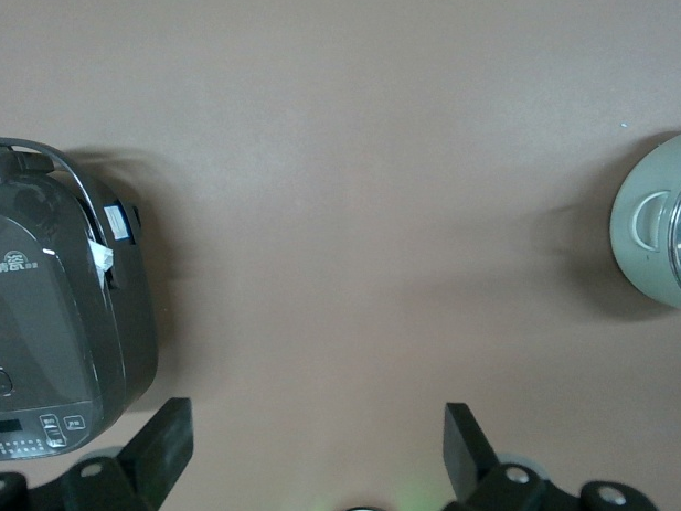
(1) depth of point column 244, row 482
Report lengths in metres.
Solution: 0.704
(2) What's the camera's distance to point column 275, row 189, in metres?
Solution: 0.625
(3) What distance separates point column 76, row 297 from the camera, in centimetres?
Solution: 47.4
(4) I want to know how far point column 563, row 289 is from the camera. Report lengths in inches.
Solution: 25.1
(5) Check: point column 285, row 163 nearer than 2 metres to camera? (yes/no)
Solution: yes
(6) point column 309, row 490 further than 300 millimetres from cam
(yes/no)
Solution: yes
